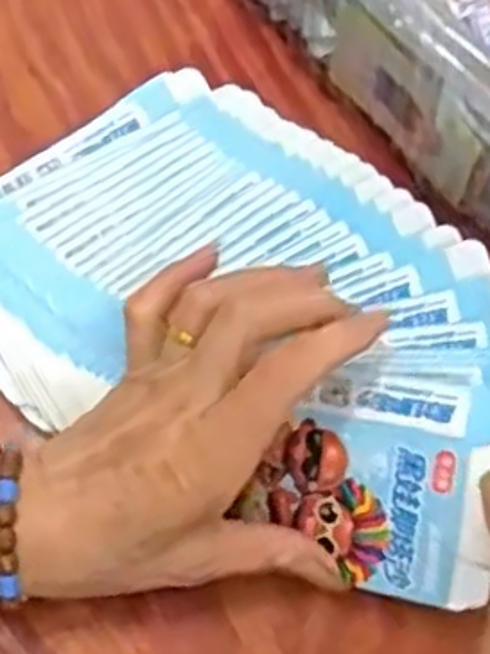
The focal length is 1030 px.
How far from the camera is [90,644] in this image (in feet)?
1.33

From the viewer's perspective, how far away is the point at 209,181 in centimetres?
43.8

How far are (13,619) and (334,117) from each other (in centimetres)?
27.6

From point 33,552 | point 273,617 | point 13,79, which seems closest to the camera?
point 33,552

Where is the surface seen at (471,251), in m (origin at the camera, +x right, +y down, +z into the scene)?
(0.094, -0.031, 0.439)

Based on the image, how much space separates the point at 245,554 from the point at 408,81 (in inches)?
7.89

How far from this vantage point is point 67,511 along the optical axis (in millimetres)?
359

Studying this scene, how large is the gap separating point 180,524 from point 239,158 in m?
0.17

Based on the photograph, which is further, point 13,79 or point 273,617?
point 13,79

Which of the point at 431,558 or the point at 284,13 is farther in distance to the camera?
the point at 284,13

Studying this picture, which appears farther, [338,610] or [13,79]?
[13,79]

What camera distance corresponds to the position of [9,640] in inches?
15.68

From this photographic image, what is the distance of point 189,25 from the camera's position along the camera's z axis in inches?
20.24

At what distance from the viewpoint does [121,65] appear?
50.4 cm

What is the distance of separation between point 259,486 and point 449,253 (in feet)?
0.42

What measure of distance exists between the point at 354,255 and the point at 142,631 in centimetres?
17.7

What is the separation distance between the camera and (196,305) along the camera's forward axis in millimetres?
368

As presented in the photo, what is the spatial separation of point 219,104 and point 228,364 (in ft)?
0.48

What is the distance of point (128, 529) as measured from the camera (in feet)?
1.16

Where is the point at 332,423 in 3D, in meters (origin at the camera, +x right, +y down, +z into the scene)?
(0.033, 0.036, 0.385)

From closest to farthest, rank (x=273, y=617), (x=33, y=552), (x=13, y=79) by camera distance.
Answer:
(x=33, y=552), (x=273, y=617), (x=13, y=79)

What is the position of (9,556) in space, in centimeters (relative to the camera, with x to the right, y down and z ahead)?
(-8.3, 8.1, 35.5)

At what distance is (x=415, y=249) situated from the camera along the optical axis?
0.44m
